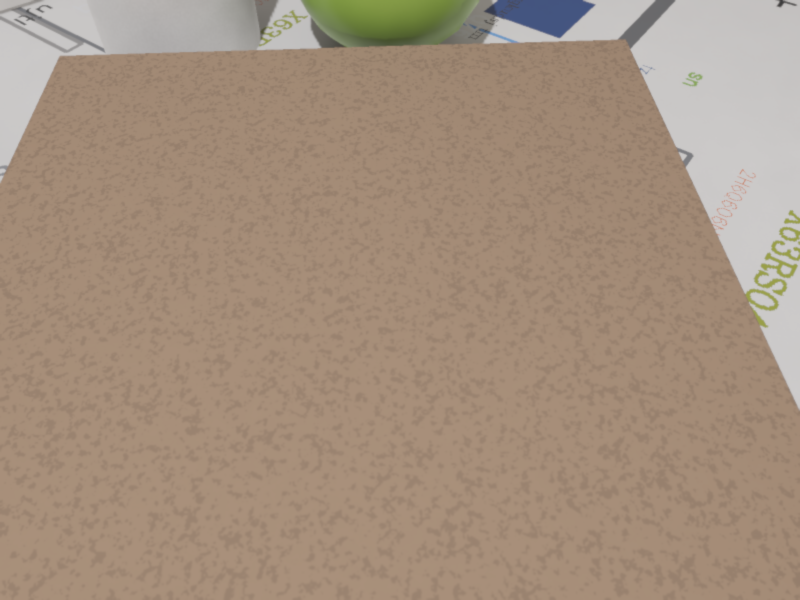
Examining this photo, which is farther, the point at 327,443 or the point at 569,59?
the point at 569,59

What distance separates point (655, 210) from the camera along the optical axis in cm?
20.4

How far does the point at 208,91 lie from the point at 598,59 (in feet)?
0.47

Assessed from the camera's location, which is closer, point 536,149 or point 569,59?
point 536,149

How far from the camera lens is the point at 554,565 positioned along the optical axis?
140mm

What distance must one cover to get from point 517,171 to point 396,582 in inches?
5.09

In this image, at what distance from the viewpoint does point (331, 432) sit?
0.520 ft

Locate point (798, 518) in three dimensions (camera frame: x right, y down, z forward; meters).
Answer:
(0.084, 0.046, 0.146)

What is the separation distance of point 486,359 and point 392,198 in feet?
0.21

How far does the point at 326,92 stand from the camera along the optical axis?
24.1 centimetres

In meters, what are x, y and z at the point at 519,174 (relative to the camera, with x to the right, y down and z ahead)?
(0.037, -0.039, 0.214)

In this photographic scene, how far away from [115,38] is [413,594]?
0.25 meters

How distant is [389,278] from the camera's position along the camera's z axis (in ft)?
0.62

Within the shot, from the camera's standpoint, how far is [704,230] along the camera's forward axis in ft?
0.65

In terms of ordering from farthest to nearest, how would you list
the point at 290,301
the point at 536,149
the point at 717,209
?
the point at 717,209 → the point at 536,149 → the point at 290,301

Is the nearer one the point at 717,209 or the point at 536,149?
the point at 536,149

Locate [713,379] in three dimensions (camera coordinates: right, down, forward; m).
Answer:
(0.076, 0.019, 0.167)

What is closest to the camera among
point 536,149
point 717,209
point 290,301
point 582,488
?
point 582,488

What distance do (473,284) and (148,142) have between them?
119 millimetres

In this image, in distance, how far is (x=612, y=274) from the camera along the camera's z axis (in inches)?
7.42

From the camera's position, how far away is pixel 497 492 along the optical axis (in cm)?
14.9

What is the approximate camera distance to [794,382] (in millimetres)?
199

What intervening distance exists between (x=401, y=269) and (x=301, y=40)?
17.1cm
